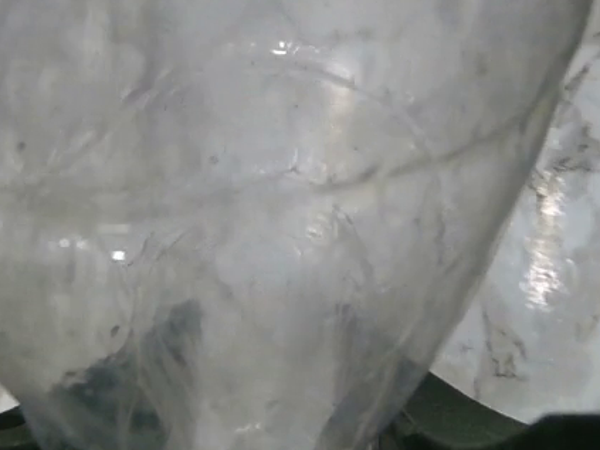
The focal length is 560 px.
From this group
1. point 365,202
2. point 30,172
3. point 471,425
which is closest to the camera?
point 471,425

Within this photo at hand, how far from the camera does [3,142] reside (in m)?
0.278

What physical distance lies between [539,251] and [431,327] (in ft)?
0.182

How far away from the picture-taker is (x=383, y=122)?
26.5cm

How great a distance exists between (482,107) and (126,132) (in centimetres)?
17.3

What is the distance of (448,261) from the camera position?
0.248 m

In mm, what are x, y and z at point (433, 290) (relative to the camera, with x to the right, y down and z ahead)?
(59, 29, 245)

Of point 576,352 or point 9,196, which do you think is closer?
point 576,352

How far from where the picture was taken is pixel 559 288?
9.08 inches

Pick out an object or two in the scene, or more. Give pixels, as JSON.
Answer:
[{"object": "plain clear bottle", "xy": [246, 185]}]

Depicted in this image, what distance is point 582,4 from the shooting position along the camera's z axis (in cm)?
28.0

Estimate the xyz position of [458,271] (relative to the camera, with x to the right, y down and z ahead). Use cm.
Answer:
(7.1, 2.1, 24.7)

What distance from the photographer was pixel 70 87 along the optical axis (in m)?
0.283

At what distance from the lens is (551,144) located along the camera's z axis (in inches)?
9.77

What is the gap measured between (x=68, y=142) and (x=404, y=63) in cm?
17.1

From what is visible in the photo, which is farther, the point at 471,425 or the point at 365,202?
the point at 365,202

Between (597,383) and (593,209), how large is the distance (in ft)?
0.238

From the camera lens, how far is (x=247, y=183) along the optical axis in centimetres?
26.2
